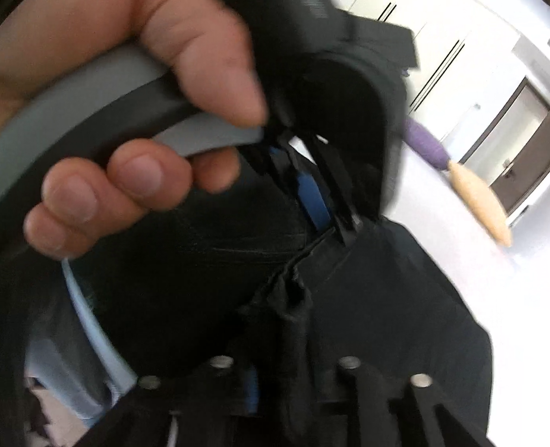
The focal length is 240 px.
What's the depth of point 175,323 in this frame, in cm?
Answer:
11.8 centimeters
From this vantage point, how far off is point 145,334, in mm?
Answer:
108 millimeters
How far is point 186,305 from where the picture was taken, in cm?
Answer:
12.6 centimeters
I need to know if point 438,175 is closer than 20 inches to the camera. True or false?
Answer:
false
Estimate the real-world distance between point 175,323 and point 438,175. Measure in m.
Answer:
1.051 meters
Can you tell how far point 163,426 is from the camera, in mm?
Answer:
46 millimeters
